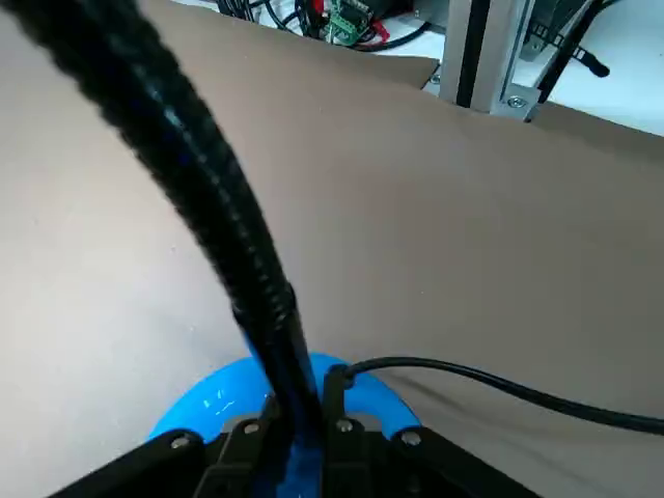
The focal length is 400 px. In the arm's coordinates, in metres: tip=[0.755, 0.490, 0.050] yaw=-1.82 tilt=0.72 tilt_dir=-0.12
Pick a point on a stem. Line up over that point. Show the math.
Stem: pixel (188, 187)
Spot straight below the gripper: (311, 391)
Offset right in the image ≈ 0.003 m
Offset up in the image ≈ -0.005 m (measured parallel to the ground, though from here the point appears above the landing spot)
Image right, in the arm's axes = (cos(yaw), sin(yaw)) = (cos(-1.82), sin(-1.82)) = (-0.247, -0.969)
Image up, in the arm's axes = (-sin(yaw), cos(yaw)) = (0.969, -0.247)
Move = offset right × image right + offset up × image up = 0.003 × (-0.247, -0.969) + (-0.005) × (0.969, -0.247) = (-0.006, -0.002) m
Goal = tip + move = (0.755, 0.490) + (-0.006, -0.002) = (0.749, 0.488) m
Length of the move = √((-0.006)² + (-0.002)²) = 0.006 m
Lined up before the move (within 0.02 m)? 0.006 < 0.02, so yes
